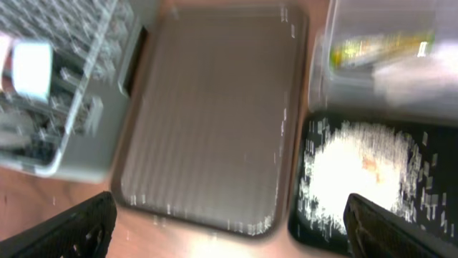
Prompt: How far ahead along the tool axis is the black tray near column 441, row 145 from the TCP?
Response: Along where the gripper points, the separation between its tips and the black tray near column 441, row 145 is 20cm.

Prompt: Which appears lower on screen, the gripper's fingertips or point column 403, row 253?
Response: Point column 403, row 253 is lower in the image.

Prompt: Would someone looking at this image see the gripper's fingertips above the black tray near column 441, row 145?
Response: No.

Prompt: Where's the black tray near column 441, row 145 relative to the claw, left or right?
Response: Compared with the jaws, the black tray near column 441, row 145 is off to the right.

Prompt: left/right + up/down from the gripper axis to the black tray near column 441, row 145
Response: To center the black tray near column 441, row 145 on the tool axis, the gripper moves 28cm right and 8cm down.

